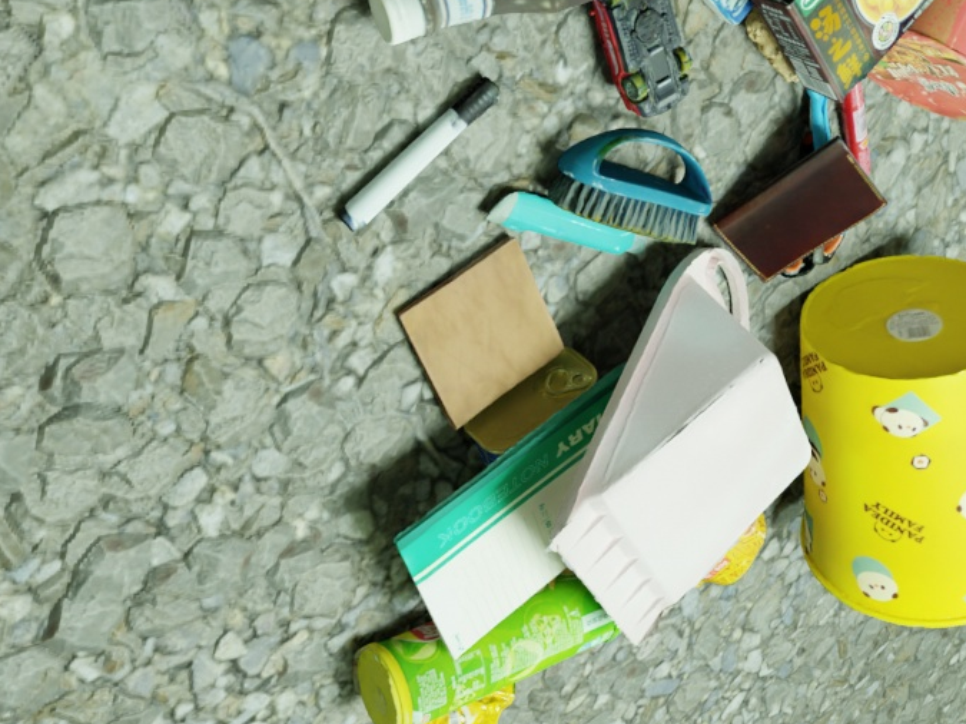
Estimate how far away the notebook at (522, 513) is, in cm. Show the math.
Edges: (395, 545), (624, 369)
Physical size across the line of sight ≈ 21.0 cm
Size in pixels = √((624 - 395)² + (545 - 369)²) = 289 px
Focal length ≈ 1310 px
Depth = focal length × physical size / size in pixels = 1310 × 21.0 / 289 = 95.2 cm
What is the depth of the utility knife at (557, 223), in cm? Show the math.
Edges: (493, 206), (648, 242)
Physical size across the line of sight ≈ 11.4 cm
Size in pixels = √((648 - 493)² + (242 - 206)²) = 159 px
Depth = focal length × physical size / size in pixels = 1310 × 11.4 / 159 = 93.9 cm
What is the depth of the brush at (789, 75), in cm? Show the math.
Edges: (752, 11), (831, 140)
Physical size across the line of sight ≈ 11.7 cm
Size in pixels = √((831 - 752)² + (140 - 11)²) = 151 px
Depth = focal length × physical size / size in pixels = 1310 × 11.7 / 151 = 101.5 cm
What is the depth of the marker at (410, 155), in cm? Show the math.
Edges: (344, 225), (494, 81)
Physical size across the line of sight ≈ 13.0 cm
Size in pixels = √((494 - 344)² + (225 - 81)²) = 208 px
Depth = focal length × physical size / size in pixels = 1310 × 13.0 / 208 = 81.9 cm
